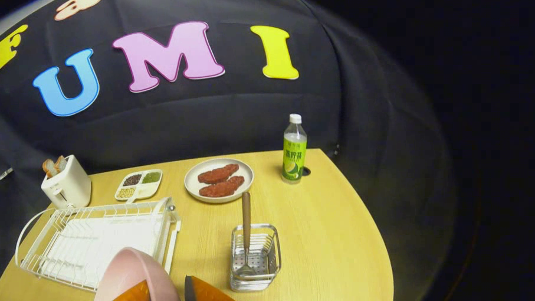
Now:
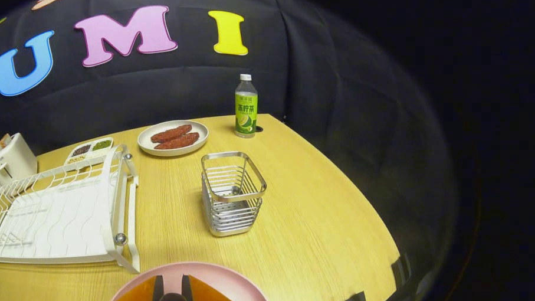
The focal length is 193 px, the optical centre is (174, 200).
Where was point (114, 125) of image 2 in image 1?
[164, 153]
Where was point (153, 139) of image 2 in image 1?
[200, 179]
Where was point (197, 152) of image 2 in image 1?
[240, 200]
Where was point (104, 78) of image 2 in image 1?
[152, 105]
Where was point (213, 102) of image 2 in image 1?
[263, 133]
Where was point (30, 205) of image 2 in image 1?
[83, 230]
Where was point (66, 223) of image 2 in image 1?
[113, 255]
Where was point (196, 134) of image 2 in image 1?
[241, 179]
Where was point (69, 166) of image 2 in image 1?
[119, 204]
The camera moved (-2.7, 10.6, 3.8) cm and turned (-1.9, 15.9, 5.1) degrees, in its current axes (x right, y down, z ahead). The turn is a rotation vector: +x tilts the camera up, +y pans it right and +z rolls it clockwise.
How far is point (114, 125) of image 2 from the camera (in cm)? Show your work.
Match in image 1: (164, 153)
Lens distortion: too large to triangulate
Depth by eye ≈ 68.4 cm
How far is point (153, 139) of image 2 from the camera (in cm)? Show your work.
Match in image 1: (200, 179)
Lens distortion: too large to triangulate
Depth by eye ≈ 52.4 cm
